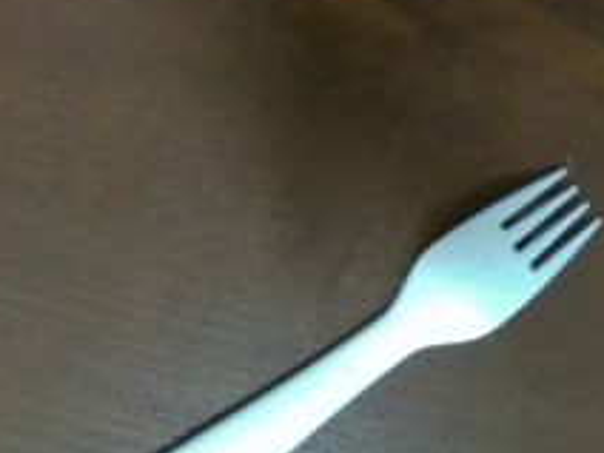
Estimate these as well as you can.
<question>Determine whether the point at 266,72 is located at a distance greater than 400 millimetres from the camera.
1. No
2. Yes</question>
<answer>1</answer>
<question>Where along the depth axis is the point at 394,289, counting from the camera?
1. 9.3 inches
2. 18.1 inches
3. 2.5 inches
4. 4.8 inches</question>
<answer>1</answer>
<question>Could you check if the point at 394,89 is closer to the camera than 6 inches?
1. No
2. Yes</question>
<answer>1</answer>
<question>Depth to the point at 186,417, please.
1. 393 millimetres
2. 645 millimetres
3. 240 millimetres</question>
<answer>3</answer>
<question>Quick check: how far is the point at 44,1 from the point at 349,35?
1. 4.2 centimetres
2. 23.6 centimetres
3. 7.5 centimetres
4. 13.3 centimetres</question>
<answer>3</answer>
